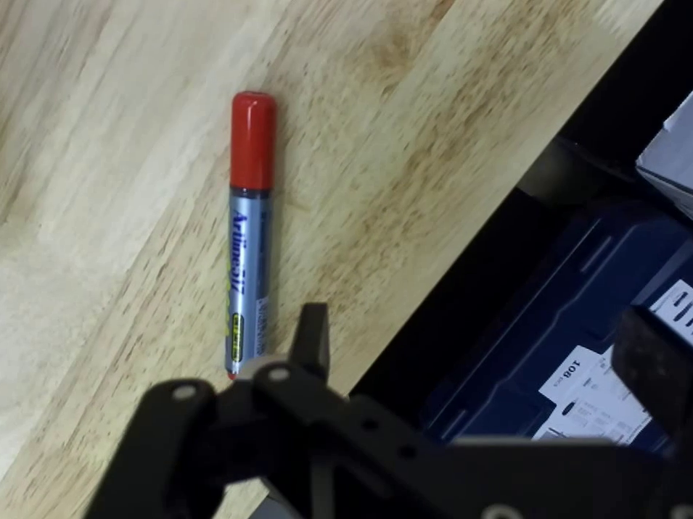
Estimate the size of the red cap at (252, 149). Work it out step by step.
Physical span ≈ 3.7 cm
Opposite edges: (251, 188), (254, 92)
Span in pixels = √((254 - 251)² + (188 - 92)²) = 96 px
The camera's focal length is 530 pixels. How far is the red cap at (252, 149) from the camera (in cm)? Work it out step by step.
Depth = focal length × physical span / span in pixels = 530 × 3.7 / 96 = 20.4 cm
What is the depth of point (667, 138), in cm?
49.4
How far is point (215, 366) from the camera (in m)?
0.26
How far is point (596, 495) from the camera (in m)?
0.08
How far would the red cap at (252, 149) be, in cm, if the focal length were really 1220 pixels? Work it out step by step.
Depth = focal length × physical span / span in pixels = 1220 × 3.7 / 96 = 47.0 cm
